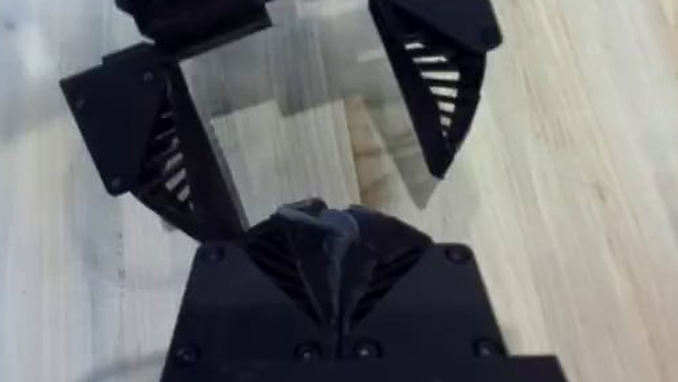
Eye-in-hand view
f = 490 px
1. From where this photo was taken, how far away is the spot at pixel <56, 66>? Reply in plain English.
Approximately 11.7 in.
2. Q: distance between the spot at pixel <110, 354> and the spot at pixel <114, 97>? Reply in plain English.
Estimated: 5.6 in.
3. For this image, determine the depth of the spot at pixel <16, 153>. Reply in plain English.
Around 11.2 in.
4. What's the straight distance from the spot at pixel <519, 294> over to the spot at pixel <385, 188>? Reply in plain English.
Straight line: 3.8 in.
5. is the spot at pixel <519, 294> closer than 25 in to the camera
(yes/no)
yes
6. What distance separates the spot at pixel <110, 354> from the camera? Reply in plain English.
Around 10.3 in.
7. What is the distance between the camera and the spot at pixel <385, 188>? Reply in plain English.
Roughly 11.5 in.
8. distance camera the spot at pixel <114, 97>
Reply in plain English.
7.8 in from the camera.
